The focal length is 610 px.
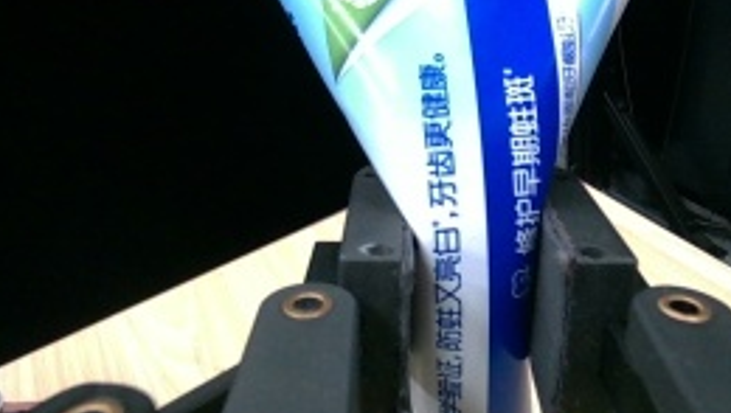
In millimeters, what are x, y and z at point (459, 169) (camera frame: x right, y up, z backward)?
(13, 5, -81)

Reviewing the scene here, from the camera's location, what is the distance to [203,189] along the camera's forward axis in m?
1.115

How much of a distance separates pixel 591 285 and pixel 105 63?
3.278 ft

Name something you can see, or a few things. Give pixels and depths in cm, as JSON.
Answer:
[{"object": "tube", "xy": [476, 108], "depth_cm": 8.0}]

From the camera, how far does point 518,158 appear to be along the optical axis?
0.081 meters

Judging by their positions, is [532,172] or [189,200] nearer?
[532,172]

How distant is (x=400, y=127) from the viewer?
8.2cm

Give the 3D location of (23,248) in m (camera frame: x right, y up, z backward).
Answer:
(-0.548, -0.066, -1.021)

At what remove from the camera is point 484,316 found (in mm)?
86

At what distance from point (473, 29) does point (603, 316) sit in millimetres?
40

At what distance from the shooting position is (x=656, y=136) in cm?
137.2

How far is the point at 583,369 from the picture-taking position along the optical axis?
77 mm

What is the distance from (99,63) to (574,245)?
0.995 metres

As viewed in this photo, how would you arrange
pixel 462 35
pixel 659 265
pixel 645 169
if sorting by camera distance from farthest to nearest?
pixel 645 169 → pixel 659 265 → pixel 462 35

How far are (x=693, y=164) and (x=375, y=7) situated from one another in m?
1.463

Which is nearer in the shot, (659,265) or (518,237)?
(518,237)

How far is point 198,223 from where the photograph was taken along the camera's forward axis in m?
1.144

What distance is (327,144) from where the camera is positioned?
46.37 inches
